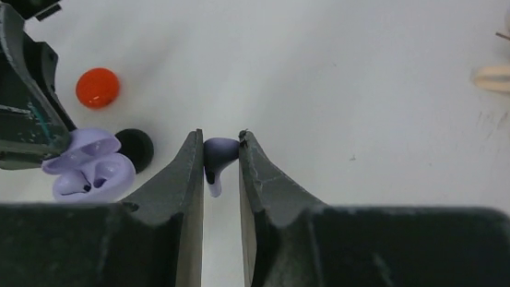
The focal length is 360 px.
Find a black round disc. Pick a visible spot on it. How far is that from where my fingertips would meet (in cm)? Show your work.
Where the fingertips would meet: at (223, 137), depth: about 14.9 cm
Black round disc: at (136, 142), depth: about 36.3 cm
Ahead = object depth - fingertip depth = 36.3 - 14.9 = 21.4 cm
Right of the fingertips: about -9.0 cm
Down from the fingertips: about 2.9 cm
Distance = sqrt(ahead^2 + right^2 + down^2) = sqrt(21.4^2 + (-9.0)^2 + 2.9^2) = 23.4 cm
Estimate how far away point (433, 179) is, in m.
0.329
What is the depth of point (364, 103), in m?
0.372
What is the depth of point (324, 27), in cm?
42.2
